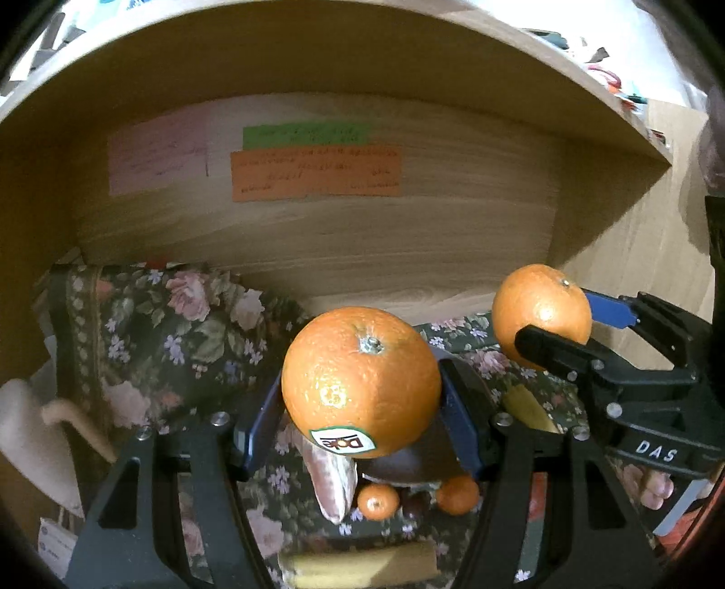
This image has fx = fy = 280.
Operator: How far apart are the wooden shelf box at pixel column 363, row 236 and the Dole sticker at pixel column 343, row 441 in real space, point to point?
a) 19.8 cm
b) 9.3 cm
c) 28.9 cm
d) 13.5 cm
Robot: c)
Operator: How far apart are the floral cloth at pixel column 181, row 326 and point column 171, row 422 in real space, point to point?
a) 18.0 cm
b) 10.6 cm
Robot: b)
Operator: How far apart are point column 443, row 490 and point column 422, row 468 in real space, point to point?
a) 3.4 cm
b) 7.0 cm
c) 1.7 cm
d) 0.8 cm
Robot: a)
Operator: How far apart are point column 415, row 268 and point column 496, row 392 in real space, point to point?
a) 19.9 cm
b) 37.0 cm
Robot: a)
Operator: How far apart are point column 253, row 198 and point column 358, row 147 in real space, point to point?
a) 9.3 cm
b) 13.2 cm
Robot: b)
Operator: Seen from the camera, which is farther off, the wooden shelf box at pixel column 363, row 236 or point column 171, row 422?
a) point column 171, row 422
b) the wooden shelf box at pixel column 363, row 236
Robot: b)
